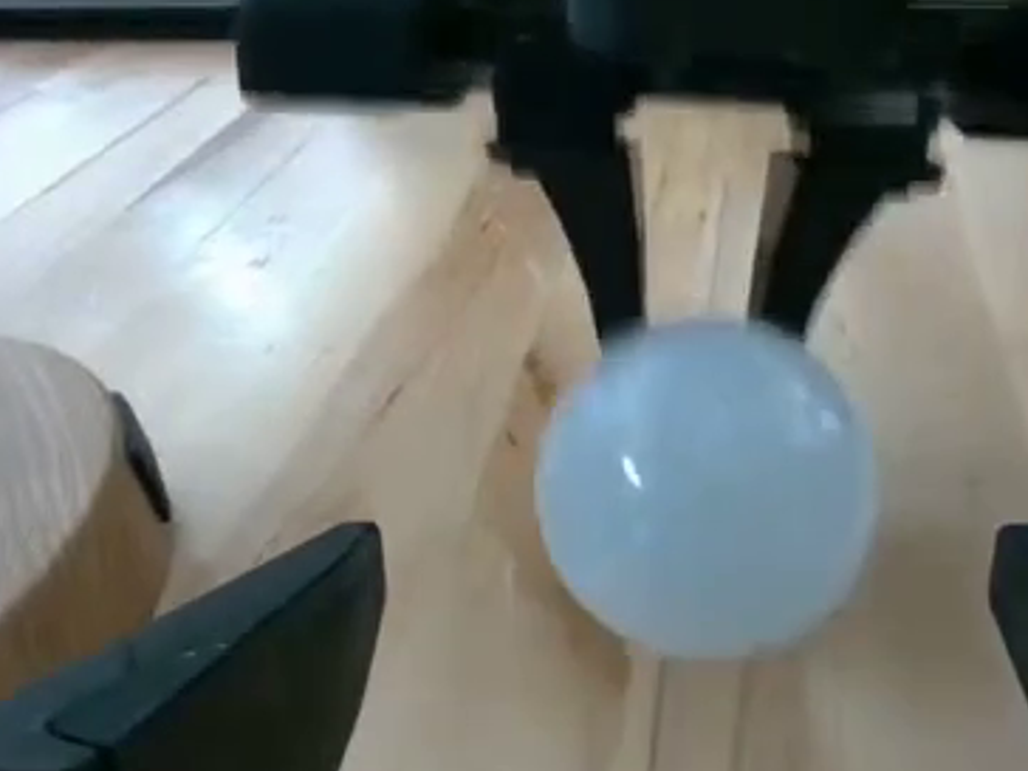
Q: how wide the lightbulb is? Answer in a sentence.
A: It measures about 6.0 cm.
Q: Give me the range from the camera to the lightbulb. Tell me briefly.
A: Looks like 15.1 cm.
